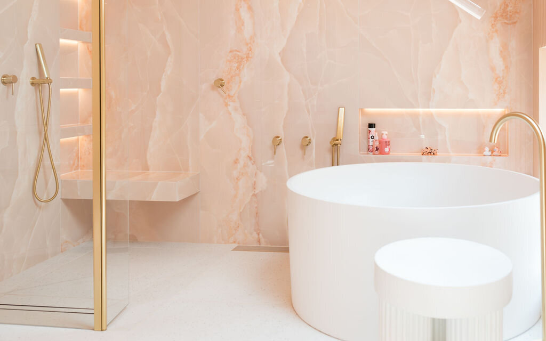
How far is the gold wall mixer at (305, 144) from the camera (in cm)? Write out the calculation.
Edges: (311, 138), (303, 155)
Physical size: about 13.9 cm
Size in pixels = sqrt((311 - 303)^2 + (155 - 138)^2) = 19 px
Focal length: about 520 px
Distance = focal length * physical size / size in pixels = 520 * 13.9 / 19 = 380.4 cm
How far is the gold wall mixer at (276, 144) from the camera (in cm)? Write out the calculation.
Edges: (281, 137), (273, 154)
Physical size: about 14.1 cm
Size in pixels = sqrt((281 - 273)^2 + (154 - 137)^2) = 19 px
Distance = focal length * physical size / size in pixels = 520 * 14.1 / 19 = 385.9 cm
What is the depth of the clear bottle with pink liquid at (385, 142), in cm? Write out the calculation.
Edges: (384, 131), (384, 154)
Physical size: about 17.7 cm
Size in pixels = 154 - 131 = 23 px
Distance = focal length * physical size / size in pixels = 520 * 17.7 / 23 = 400.2 cm
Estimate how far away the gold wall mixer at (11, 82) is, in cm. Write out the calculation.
Edges: (12, 74), (12, 94)
Physical size: about 9.2 cm
Size in pixels = 94 - 74 = 20 px
Distance = focal length * physical size / size in pixels = 520 * 9.2 / 20 = 239.2 cm
